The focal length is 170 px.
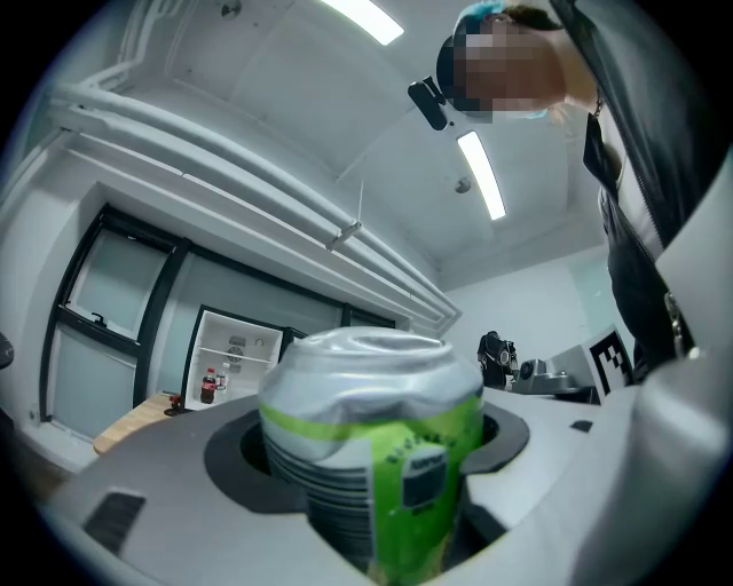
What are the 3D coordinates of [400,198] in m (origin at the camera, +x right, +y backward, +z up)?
(0.446, -2.206, 1.355)

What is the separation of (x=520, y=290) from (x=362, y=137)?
2.979 m

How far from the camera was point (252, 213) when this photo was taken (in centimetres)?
107.8

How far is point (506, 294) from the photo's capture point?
2.308 metres

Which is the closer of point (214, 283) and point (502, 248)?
point (214, 283)

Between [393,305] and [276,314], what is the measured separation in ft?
4.598

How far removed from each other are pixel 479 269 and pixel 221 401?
3581 mm

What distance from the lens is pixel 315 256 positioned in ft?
4.975

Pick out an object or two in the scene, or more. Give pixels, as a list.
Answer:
- green-and-silver can [373, 445]

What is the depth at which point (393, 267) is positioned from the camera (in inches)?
70.77

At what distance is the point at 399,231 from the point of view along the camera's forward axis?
2.637 m

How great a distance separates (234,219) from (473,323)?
328.8cm

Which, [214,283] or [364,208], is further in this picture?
[364,208]

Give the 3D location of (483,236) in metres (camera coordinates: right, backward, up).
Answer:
(2.070, -2.675, 1.061)

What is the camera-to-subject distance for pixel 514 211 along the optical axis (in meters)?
2.130

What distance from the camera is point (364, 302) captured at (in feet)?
6.456

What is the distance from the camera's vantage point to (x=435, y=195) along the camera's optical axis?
211.8 centimetres

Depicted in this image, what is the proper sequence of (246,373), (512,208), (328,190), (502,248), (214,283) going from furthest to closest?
(502,248) → (512,208) → (328,190) → (214,283) → (246,373)
